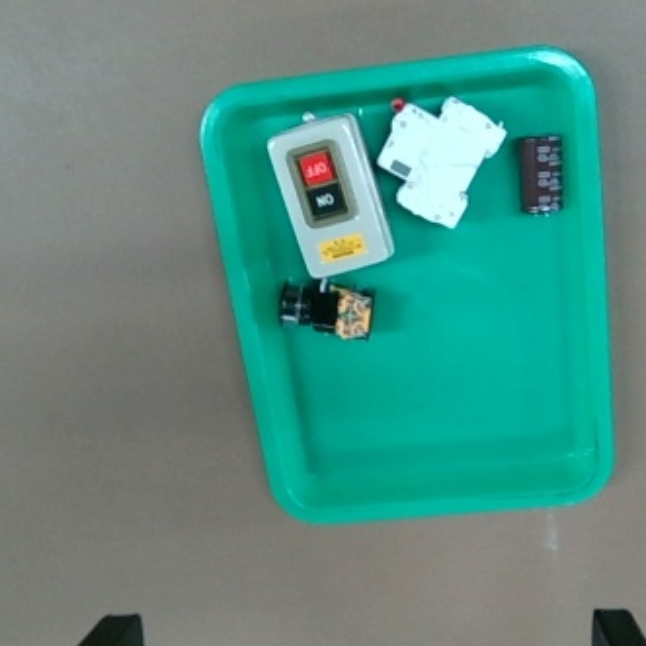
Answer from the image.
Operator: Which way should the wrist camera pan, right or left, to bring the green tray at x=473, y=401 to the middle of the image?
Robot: right
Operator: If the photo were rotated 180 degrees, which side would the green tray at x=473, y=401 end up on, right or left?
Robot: left
